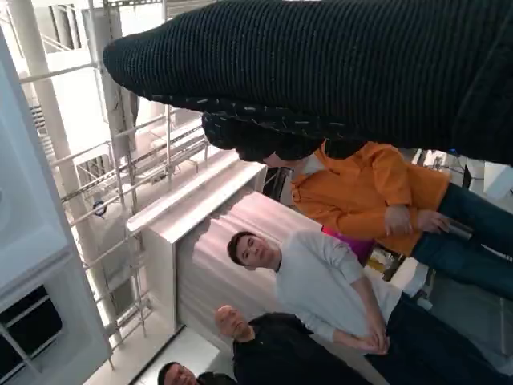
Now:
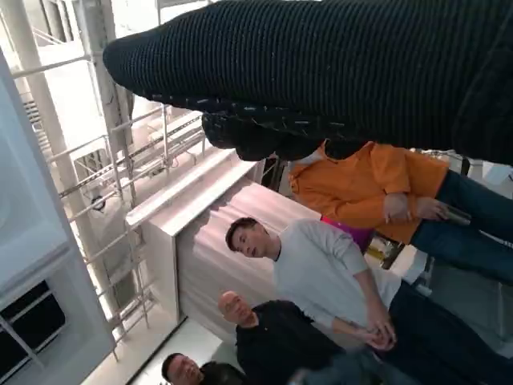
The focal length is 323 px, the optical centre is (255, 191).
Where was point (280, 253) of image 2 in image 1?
[280, 263]
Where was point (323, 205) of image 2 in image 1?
[324, 216]
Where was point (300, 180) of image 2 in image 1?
[301, 190]
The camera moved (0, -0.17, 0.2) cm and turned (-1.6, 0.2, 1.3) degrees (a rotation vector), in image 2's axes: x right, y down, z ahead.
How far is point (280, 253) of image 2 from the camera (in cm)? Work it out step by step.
In image 1: (280, 263)
Lens distortion: small
Corrected for the turn = (280, 263) rotated by (1.6, -0.2, -1.3) degrees = (280, 253)
Shift in x = 280 - 280 = 0 px, too small to triangulate
Depth ≈ 130.8 cm
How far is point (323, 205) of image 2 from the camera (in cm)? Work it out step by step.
In image 1: (324, 216)
Lens distortion: small
Corrected for the turn = (324, 216) rotated by (1.6, -0.2, -1.3) degrees = (323, 205)
Shift in x = 323 - 323 = 0 px, too small to triangulate
Depth ≈ 126.3 cm
